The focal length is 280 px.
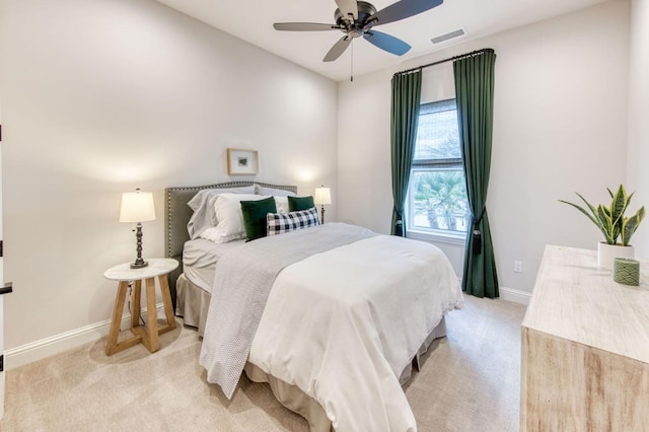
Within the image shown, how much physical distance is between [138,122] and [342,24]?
1972mm

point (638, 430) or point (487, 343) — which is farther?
point (487, 343)

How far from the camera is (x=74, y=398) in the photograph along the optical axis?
174 cm

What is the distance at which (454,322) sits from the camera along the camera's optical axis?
2693mm

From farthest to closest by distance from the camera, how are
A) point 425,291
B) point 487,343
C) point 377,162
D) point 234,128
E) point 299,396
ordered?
point 377,162
point 234,128
point 487,343
point 425,291
point 299,396

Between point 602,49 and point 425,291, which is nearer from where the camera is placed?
point 425,291

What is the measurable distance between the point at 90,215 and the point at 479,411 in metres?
3.14

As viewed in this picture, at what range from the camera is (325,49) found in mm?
3525

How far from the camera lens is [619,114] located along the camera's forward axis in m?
2.57

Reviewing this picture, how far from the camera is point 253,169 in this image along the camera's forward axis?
3.53 metres

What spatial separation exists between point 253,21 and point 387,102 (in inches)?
81.3

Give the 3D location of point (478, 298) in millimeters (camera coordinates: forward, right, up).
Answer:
(3256, 1775, -955)

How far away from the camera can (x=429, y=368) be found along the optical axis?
2023 mm

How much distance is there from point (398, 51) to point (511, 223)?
2.24m

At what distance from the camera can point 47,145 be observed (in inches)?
83.3

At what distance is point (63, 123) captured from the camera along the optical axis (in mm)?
2178

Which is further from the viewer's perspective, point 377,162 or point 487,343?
point 377,162

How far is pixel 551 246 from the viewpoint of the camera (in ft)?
5.75

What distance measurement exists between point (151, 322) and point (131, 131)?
167 centimetres

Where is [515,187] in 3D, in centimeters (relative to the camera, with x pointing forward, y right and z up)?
(314, 213, 32)

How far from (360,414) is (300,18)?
334 centimetres

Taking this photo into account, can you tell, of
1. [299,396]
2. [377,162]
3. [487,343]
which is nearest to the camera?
[299,396]

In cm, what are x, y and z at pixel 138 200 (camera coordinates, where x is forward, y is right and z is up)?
(224, -148, 12)
